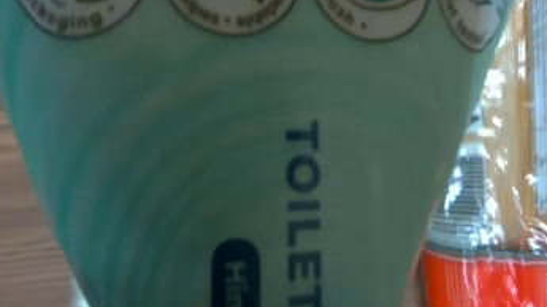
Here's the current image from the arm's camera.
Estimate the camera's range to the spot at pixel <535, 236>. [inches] ~7.6 inches
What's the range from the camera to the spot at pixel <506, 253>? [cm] ~19.9 centimetres
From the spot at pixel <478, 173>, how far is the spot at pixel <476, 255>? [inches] ~1.4 inches
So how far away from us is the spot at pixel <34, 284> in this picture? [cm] ~24.6 centimetres
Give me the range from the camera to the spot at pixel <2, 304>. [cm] ~25.0 centimetres
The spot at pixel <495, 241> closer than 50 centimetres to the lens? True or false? true
